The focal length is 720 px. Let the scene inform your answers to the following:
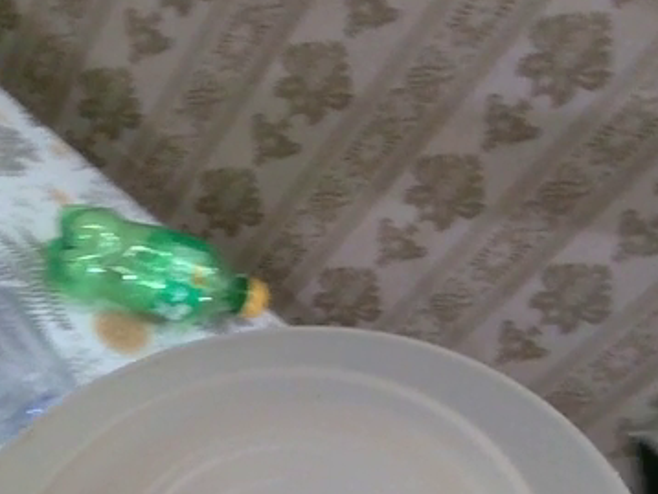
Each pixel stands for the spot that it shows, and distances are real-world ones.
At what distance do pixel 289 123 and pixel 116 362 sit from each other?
0.26m

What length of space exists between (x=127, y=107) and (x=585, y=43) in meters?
0.38

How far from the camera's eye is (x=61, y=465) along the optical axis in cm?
7.0

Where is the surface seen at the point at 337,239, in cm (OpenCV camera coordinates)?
(0.6, -0.5, 64.4)

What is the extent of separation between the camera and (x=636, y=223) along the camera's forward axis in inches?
22.63

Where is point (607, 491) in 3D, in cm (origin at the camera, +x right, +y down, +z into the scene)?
(2.6, 2.3, 6.6)

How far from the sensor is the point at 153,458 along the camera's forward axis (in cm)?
7.1

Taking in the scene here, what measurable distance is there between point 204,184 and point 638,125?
0.36 metres

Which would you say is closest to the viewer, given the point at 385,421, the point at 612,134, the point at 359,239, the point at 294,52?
the point at 385,421

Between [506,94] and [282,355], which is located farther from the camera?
[506,94]

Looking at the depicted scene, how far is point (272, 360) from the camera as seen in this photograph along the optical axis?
0.08 metres

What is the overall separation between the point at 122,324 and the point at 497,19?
13.81 inches

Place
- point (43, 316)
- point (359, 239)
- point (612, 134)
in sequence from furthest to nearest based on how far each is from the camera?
point (359, 239)
point (612, 134)
point (43, 316)

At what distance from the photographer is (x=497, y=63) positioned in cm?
56.1

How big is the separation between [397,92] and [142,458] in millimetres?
540

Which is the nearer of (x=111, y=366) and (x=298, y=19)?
(x=111, y=366)

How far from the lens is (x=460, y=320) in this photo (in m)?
0.64

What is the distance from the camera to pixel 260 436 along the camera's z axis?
0.07 meters

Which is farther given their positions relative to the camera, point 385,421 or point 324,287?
point 324,287

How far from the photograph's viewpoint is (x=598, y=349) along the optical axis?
2.025 ft

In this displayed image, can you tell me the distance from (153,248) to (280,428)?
41.5 centimetres

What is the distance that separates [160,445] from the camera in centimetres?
7.2

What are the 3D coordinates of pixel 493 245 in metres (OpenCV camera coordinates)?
(0.136, 0.000, 0.609)
